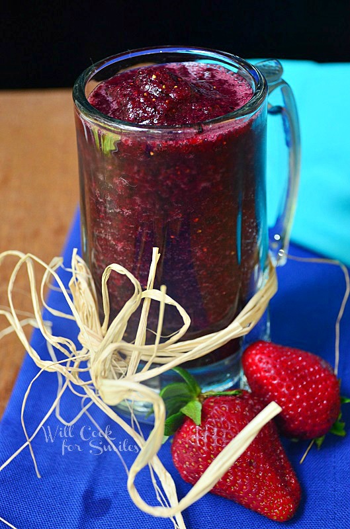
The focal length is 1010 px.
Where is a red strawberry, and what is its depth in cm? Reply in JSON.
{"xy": [251, 467], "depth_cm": 37.3}
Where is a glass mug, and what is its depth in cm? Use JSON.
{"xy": [187, 203], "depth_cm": 37.1}
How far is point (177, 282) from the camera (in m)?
0.390
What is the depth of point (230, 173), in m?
0.373
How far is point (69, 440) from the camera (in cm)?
41.3
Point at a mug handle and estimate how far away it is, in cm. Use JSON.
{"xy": [292, 152], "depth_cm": 44.0}
